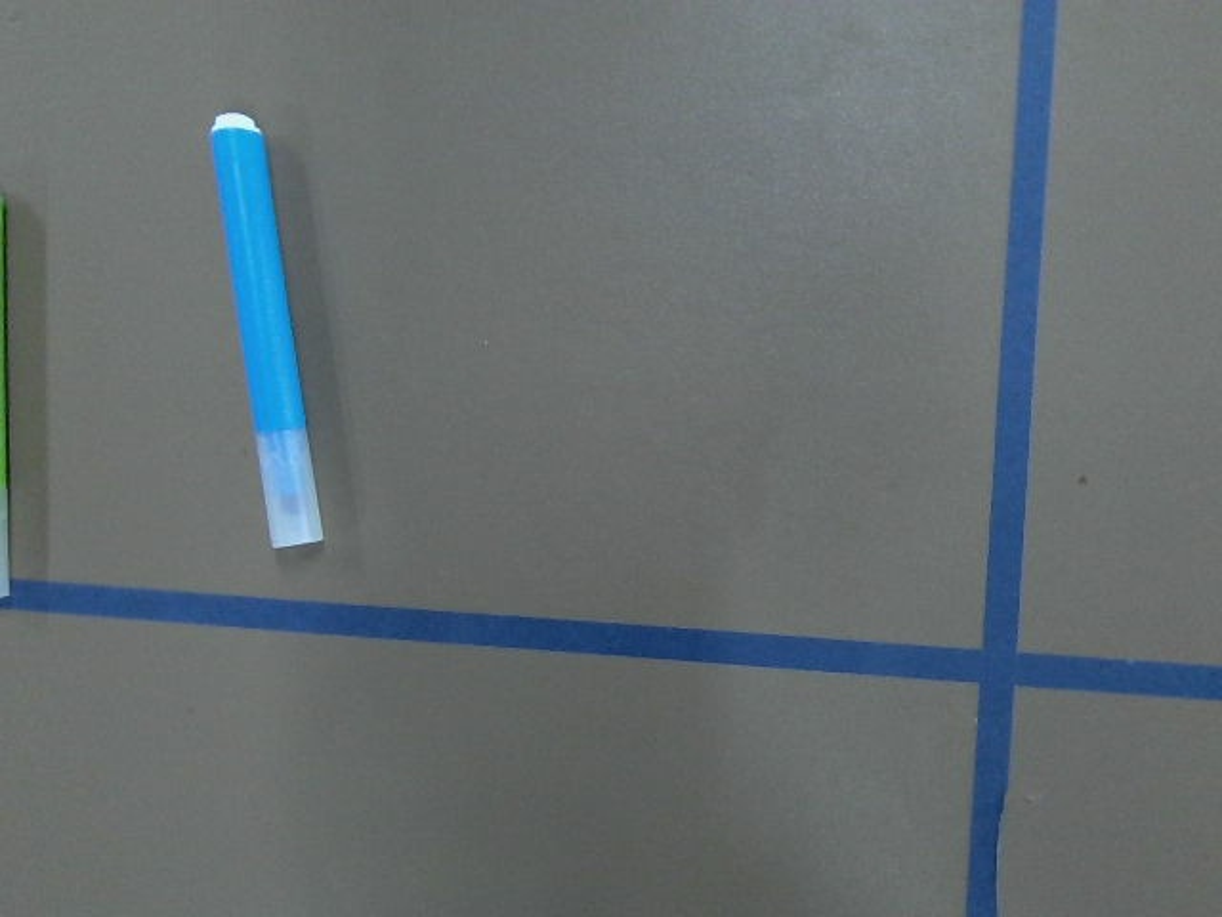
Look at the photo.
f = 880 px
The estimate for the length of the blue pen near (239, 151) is 5.2 inches.
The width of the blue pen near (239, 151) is 0.6 inches.
